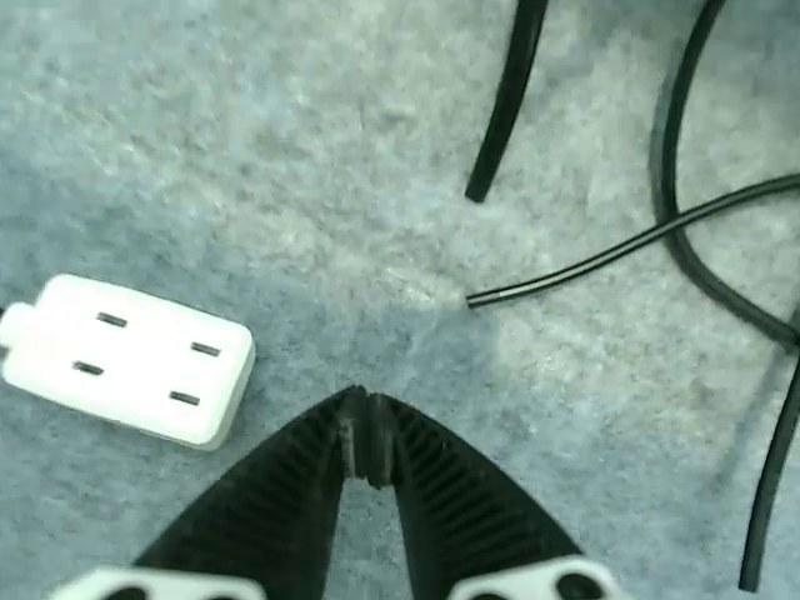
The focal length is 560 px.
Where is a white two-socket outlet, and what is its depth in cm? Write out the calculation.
Position in the image: (126, 360)
Opposite edges: (102, 418), (142, 293)
Apparent size = √((142 - 102)² + (418 - 293)²) = 131 px
Real size ≈ 3.1 cm
Depth = focal length × real size / apparent size = 560 × 3.1 / 131 = 13.3 cm
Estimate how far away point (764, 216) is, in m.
0.139
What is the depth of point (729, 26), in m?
0.123
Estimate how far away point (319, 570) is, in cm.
9.1
